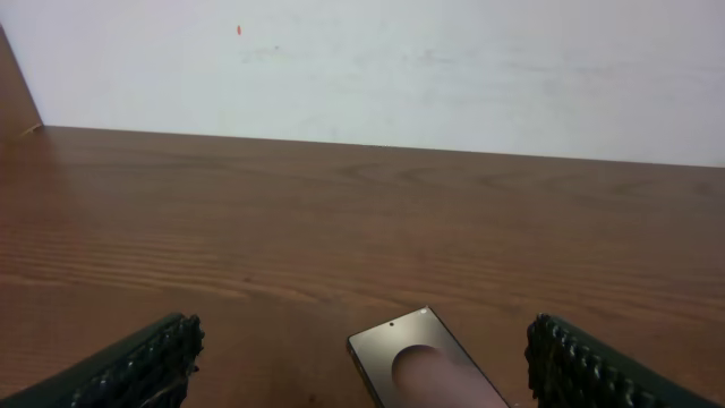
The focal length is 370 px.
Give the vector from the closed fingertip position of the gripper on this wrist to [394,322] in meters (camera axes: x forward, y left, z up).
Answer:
(0.197, -0.024, -0.060)

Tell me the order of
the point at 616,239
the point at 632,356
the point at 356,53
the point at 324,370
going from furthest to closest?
the point at 356,53 → the point at 616,239 → the point at 632,356 → the point at 324,370

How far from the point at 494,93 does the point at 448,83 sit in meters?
0.076

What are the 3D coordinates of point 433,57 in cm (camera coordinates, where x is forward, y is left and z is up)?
(54.6, -10.0, 21.9)

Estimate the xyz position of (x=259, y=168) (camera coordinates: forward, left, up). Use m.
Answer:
(0.525, 0.151, 0.051)

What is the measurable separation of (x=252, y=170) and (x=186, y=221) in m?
0.135

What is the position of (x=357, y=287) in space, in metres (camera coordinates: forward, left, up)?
(0.336, 0.008, -0.076)

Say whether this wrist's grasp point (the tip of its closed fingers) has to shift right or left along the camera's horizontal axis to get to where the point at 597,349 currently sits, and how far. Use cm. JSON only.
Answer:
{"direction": "right", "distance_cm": 4.9}

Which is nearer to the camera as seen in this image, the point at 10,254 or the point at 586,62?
the point at 10,254

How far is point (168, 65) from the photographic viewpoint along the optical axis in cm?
56.0

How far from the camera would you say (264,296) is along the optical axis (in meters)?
0.320

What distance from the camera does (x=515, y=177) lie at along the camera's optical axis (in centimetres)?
54.8

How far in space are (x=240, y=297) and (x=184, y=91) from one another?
1.350 feet

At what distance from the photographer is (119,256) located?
351 mm

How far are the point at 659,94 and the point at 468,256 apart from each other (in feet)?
1.500

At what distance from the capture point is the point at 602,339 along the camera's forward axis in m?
0.302

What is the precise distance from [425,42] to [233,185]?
1.114ft

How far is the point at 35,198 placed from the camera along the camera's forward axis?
42.7cm

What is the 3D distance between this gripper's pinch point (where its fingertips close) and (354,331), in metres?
0.211

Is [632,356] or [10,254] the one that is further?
[10,254]

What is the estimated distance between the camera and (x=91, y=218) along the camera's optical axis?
40.1cm

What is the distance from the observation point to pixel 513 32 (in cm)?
52.7

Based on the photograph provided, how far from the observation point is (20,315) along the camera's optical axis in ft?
0.944

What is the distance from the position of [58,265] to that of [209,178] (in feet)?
0.637

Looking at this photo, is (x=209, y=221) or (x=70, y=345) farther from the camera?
(x=209, y=221)

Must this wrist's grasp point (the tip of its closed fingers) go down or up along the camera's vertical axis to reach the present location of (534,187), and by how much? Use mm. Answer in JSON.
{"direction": "up", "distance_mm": 57}

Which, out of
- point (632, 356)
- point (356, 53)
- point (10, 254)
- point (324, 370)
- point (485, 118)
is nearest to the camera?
point (324, 370)
